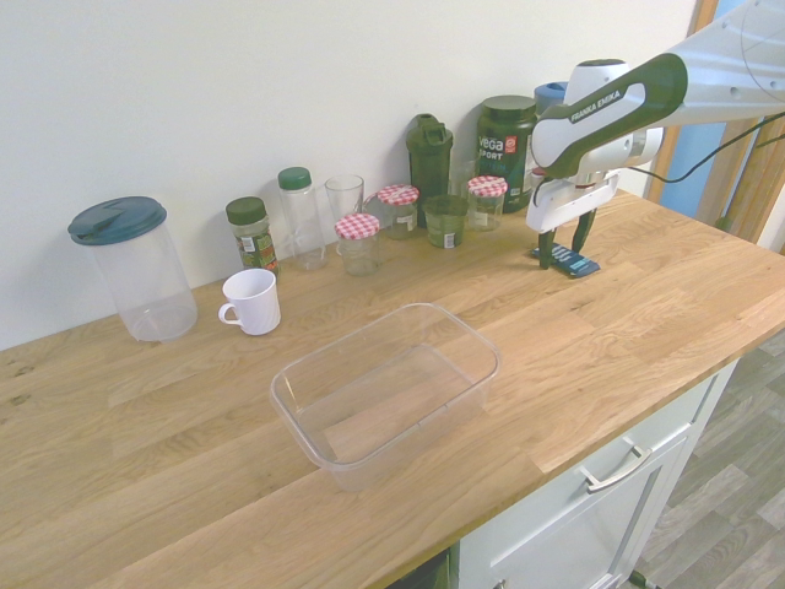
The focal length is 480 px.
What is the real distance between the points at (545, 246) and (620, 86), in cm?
36.3
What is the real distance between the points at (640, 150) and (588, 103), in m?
0.13
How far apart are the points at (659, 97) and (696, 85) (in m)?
0.03
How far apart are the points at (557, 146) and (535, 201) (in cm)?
15.4
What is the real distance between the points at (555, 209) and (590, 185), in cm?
7.0
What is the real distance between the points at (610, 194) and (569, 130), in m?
0.31
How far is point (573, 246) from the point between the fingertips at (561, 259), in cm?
4.3
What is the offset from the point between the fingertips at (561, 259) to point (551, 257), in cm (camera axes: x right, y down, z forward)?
-3.3, -0.1, -4.4
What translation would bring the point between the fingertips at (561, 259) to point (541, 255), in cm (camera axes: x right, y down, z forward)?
-4.7, -0.4, -3.2
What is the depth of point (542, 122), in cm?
64.8
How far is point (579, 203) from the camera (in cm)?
81.9
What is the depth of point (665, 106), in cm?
47.9
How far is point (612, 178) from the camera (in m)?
0.84
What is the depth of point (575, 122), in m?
0.59
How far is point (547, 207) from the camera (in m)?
0.78
